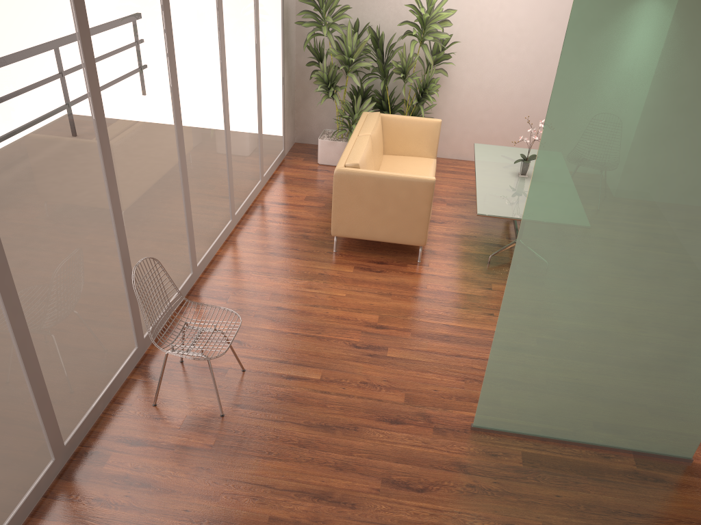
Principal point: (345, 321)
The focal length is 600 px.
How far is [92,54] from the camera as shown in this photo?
3.10 meters

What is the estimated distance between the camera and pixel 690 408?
343 cm

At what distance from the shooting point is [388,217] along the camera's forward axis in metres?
5.30

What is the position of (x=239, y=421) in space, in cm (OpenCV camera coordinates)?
(-66, 62, 374)

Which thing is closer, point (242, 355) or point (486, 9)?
point (242, 355)

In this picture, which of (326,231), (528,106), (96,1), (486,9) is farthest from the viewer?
(528,106)

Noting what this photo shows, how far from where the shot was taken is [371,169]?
18.3ft

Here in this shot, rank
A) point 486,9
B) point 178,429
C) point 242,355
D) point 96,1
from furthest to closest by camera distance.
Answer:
point 486,9 → point 242,355 → point 178,429 → point 96,1

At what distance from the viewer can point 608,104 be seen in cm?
261

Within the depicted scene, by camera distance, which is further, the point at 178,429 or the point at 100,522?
the point at 178,429

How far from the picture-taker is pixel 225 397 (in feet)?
12.8

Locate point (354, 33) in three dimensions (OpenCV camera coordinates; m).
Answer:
(0.10, -3.28, 6.88)

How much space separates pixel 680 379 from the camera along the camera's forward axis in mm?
3335

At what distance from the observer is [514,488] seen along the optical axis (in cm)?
342

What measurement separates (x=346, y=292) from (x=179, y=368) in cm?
156

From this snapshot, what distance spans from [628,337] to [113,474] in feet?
9.56

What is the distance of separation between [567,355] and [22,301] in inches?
111

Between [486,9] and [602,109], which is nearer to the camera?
[602,109]

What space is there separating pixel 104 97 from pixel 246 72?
262 cm

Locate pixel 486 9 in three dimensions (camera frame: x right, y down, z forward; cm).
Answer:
(158, -350, 679)

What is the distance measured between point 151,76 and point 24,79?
4.15 feet

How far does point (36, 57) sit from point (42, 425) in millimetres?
1778

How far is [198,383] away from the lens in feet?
13.2
